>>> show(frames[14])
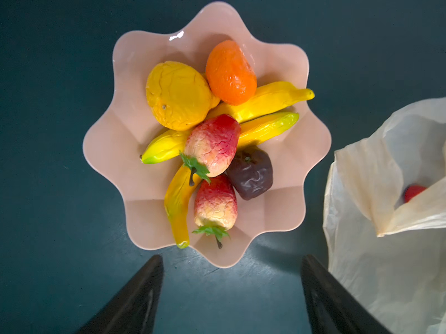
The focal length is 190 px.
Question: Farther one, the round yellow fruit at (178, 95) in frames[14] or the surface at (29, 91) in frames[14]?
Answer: the surface at (29, 91) in frames[14]

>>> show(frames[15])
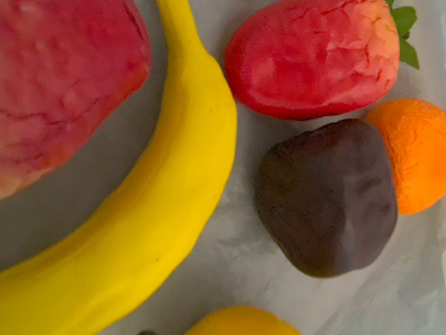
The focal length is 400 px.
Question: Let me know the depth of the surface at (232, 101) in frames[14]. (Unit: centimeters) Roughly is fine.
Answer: 19 centimeters

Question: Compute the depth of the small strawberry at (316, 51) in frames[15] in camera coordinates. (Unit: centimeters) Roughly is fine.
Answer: 14 centimeters

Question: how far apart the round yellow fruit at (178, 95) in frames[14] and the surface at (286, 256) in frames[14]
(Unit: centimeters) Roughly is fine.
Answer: 27 centimeters

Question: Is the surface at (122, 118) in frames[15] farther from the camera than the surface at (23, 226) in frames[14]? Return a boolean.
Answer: false

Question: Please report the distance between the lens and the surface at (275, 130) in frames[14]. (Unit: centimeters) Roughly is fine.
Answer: 22 centimeters

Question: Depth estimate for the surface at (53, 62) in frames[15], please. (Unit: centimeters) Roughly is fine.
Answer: 11 centimeters

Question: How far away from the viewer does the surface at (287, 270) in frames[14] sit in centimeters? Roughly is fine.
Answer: 30 centimeters

